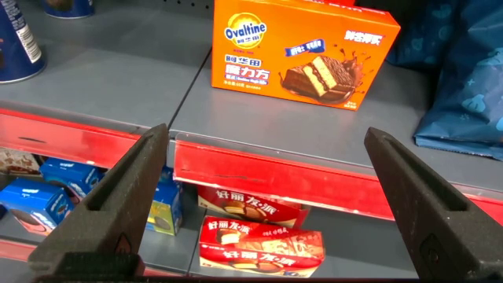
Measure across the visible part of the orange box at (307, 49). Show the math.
Actual size ≈ 18.0 cm
Edges: (212, 34), (383, 62)
Apparent size = √((383 - 212)² + (62 - 34)²) = 173 px
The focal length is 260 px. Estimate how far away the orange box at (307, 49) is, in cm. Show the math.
Distance = focal length · actual size / apparent size = 260 · 18.0 / 173 = 27.1 cm
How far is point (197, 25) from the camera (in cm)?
43.2
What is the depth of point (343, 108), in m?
0.310
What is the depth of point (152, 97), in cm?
28.5
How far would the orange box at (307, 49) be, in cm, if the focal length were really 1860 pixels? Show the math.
Distance = focal length · actual size / apparent size = 1860 · 18.0 / 173 = 193.5 cm
